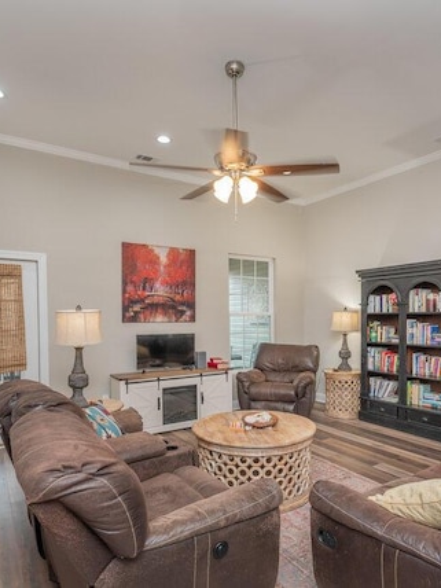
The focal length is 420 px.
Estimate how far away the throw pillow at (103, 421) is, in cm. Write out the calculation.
Edges: (92, 404), (113, 438)
Physical size ~ 26.5 cm
Size in the image = sqrt((113 - 92)**2 + (438 - 404)**2) = 40 px
Depth = focal length * physical size / size in the image = 420 * 26.5 / 40 = 278.2 cm
